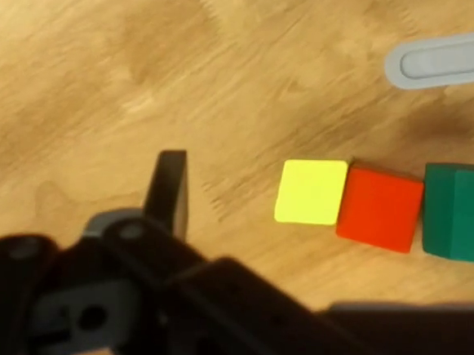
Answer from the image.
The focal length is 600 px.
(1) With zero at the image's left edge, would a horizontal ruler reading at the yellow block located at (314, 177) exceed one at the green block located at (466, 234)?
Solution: no
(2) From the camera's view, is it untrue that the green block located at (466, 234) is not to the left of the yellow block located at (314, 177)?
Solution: no
